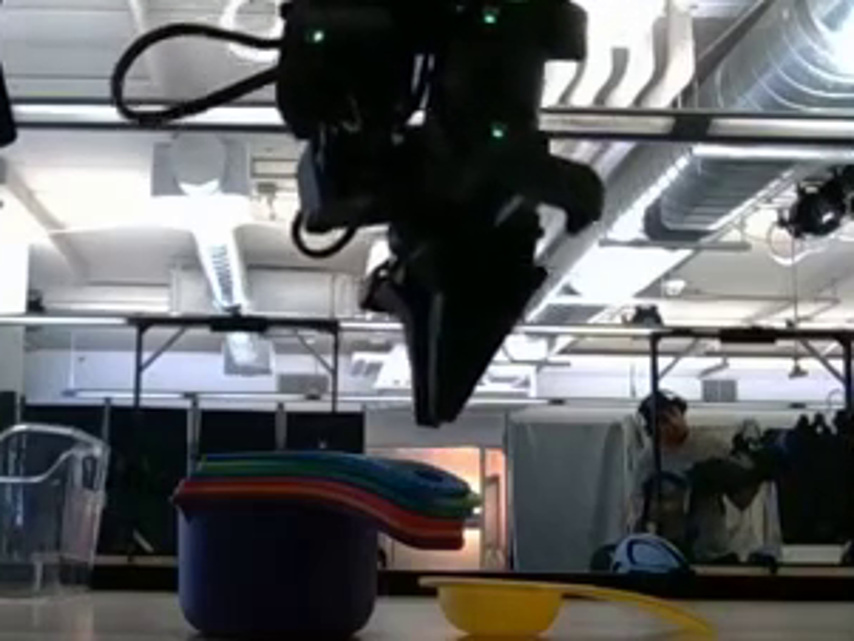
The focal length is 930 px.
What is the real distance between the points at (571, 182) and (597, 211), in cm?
1.5
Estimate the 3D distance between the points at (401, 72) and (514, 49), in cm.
5.6
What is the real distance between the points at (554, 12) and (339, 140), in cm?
13.6
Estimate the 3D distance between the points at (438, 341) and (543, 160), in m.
0.094
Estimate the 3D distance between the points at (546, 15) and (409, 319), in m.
0.160
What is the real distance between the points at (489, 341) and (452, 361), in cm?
1.9
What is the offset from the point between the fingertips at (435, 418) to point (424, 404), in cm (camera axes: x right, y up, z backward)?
-0.4, 0.7, -0.9
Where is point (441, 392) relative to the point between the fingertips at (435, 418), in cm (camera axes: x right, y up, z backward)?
0.1, 1.1, 1.4
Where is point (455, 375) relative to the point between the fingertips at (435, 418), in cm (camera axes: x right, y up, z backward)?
0.7, 1.9, 1.4
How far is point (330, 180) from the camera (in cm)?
42.1
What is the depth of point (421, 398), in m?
0.451
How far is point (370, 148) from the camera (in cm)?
40.6
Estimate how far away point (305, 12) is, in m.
0.471
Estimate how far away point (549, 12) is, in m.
0.450
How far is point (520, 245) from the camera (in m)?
0.414
